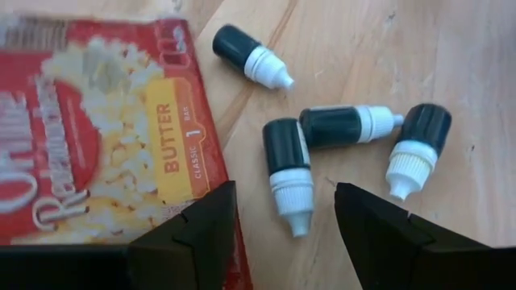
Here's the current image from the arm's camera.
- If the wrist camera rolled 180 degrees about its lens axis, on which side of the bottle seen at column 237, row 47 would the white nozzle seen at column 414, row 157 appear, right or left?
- Left.
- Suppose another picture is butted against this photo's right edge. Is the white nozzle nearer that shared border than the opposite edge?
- Yes.
